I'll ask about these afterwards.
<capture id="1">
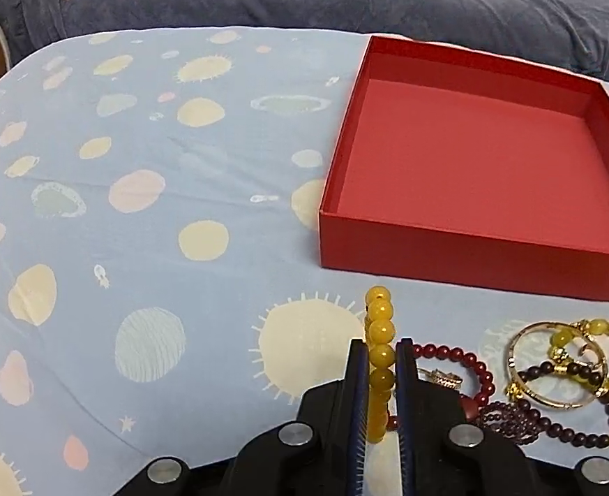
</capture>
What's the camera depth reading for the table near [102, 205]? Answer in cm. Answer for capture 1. 30.7 centimeters
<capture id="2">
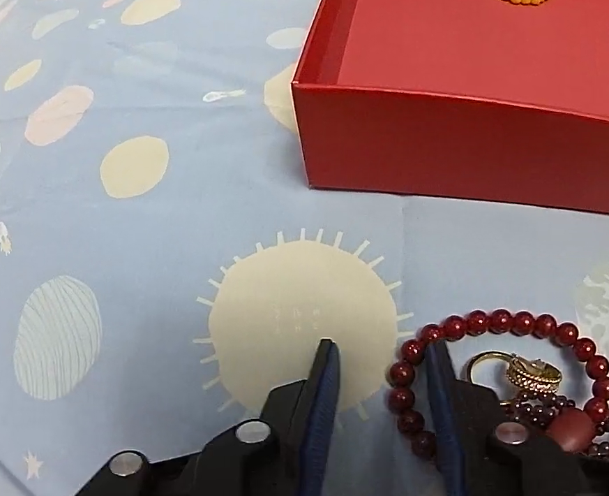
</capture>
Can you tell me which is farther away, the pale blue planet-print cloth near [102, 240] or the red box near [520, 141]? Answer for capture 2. The pale blue planet-print cloth
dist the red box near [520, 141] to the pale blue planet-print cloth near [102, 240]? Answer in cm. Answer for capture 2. 15.7 centimeters
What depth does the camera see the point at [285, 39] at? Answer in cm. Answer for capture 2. 21.3 centimeters
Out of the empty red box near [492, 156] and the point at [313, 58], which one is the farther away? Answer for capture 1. The point at [313, 58]
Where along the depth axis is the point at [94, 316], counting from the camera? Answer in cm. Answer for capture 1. 24.8 centimeters
